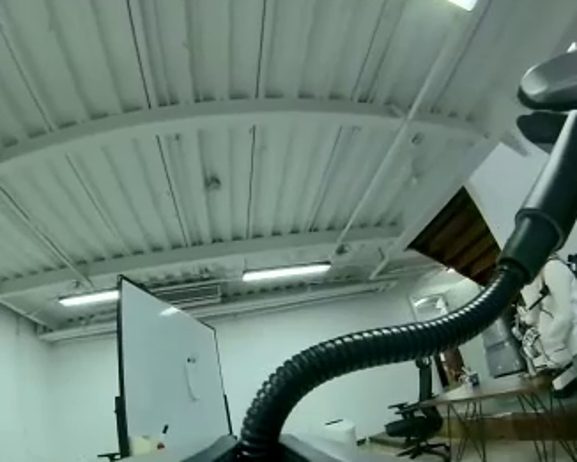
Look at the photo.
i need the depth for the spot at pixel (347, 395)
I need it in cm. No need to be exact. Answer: 366 cm
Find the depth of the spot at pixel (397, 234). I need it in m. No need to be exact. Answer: 3.71 m
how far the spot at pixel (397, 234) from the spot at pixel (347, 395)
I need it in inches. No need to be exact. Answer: 101 in
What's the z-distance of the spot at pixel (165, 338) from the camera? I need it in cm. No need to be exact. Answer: 128 cm
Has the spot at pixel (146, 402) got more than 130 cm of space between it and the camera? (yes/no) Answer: No
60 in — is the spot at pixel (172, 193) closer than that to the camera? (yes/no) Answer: No
